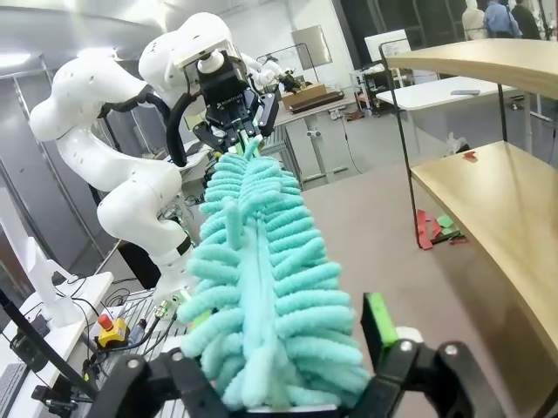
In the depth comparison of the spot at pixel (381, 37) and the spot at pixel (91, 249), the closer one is the spot at pixel (91, 249).
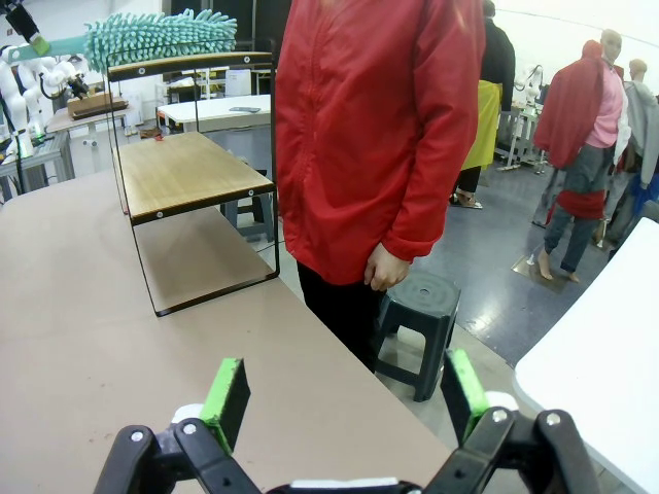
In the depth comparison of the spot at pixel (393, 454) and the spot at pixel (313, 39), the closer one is the spot at pixel (393, 454).
